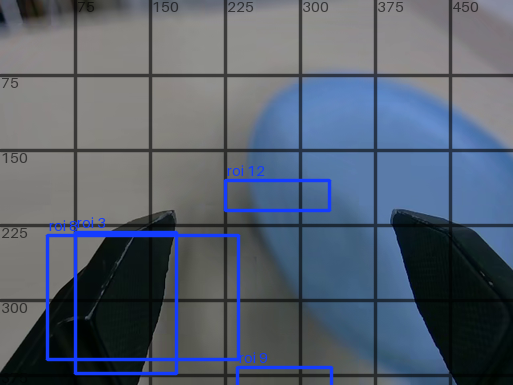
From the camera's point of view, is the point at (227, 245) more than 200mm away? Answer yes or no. No.
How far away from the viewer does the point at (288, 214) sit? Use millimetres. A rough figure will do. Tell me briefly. It's 151mm away.
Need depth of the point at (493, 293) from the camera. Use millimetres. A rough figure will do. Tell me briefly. I'd estimate 60mm.
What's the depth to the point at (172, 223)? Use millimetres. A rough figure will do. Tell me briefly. About 102mm from the camera.
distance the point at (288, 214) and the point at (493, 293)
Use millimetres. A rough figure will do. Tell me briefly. They're about 96mm apart.
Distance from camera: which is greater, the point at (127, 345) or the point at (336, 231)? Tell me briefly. It's the point at (336, 231).
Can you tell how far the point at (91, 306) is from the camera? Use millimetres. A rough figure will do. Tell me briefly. About 57mm from the camera.
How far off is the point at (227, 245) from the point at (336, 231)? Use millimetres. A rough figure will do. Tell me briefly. I get 54mm.
